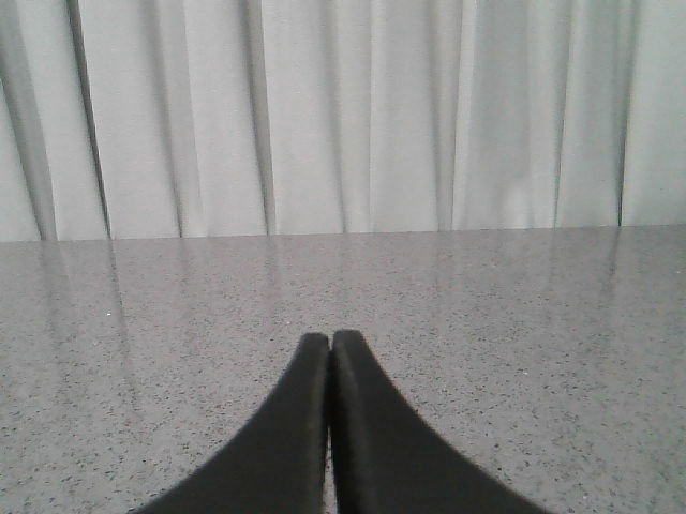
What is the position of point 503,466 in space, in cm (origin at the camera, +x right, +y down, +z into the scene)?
(9.8, 13.1, 29.9)

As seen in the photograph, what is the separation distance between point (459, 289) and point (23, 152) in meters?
0.67

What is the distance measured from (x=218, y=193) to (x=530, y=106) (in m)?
0.46

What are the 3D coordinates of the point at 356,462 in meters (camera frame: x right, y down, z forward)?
(0.004, 0.030, 0.070)

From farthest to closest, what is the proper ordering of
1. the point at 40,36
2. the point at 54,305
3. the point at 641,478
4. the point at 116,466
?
1. the point at 40,36
2. the point at 54,305
3. the point at 116,466
4. the point at 641,478

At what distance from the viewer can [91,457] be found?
325 millimetres

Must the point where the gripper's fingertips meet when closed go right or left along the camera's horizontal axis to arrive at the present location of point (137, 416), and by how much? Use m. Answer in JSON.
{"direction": "left", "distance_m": 0.132}

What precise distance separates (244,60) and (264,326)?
40.4 cm

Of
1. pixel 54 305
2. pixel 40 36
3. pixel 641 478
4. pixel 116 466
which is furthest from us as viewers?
pixel 40 36

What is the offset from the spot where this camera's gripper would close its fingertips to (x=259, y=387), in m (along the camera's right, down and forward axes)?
(-0.052, 0.085, 0.272)

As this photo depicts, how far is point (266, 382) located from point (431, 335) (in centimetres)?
15.0

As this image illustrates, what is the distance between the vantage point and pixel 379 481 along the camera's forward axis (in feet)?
0.21

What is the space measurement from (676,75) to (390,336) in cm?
55.7

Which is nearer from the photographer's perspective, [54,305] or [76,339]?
[76,339]

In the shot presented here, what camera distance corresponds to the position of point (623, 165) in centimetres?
74.9

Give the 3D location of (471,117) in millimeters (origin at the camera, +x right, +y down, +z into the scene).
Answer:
(192, -158, 720)

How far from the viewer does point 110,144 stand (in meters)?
0.76

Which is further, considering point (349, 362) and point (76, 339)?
point (76, 339)

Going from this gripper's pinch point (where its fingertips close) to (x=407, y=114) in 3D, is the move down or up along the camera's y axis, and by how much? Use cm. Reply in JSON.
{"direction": "up", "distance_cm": 19.6}

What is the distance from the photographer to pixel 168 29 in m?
0.73

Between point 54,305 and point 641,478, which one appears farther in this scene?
point 54,305

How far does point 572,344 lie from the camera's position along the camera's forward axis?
429 mm

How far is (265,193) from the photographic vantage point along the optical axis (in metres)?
0.78

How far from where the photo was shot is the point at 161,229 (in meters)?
0.80

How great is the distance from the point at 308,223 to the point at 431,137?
0.22 m

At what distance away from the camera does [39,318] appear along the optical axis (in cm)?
53.8

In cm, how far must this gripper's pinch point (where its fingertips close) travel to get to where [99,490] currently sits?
24.7
